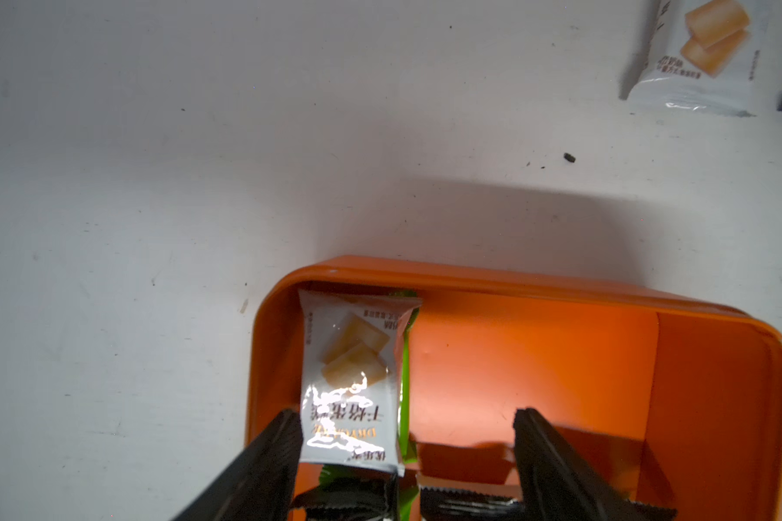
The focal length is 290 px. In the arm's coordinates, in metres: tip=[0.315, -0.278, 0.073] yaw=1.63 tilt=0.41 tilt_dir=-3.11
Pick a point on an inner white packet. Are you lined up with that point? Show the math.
Inner white packet: pixel (349, 374)
Spot straight below the gripper: (408, 359)
Gap right in the image ≈ -0.025 m
Gap up in the image ≈ 0.001 m
Image right, in the arm's axes = (cos(yaw), sin(yaw)) = (cos(1.63), sin(1.63)) = (-0.059, 0.998)
Image up, in the arm's axes = (-sin(yaw), cos(yaw)) = (-0.998, -0.059)
Move = gap right · image right + gap up · image up = -0.025 · (-0.059, 0.998) + 0.001 · (-0.998, -0.059) = (0.000, -0.025) m
Goal = tip + move = (0.315, -0.278) + (0.000, -0.025) = (0.315, -0.303) m
Distance to move = √(0.000² + (-0.025)²) = 0.025 m
Lined up (within 0.02 m)? 0.025 ≥ 0.02, so no
